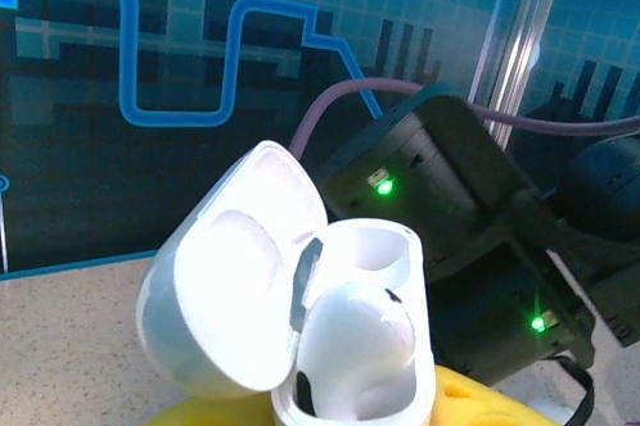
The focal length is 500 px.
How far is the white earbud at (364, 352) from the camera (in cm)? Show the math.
Physical span ≈ 1.5 cm
Opposite edges: (300, 346), (412, 358)
Span in pixels = √((412 − 300)² + (358 − 346)²) = 113 px
Distance = focal length × physical span ÷ span in pixels = 500 × 1.5 ÷ 113 = 6.6 cm
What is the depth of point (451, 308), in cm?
20.7
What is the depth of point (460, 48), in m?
0.820
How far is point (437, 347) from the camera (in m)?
0.208
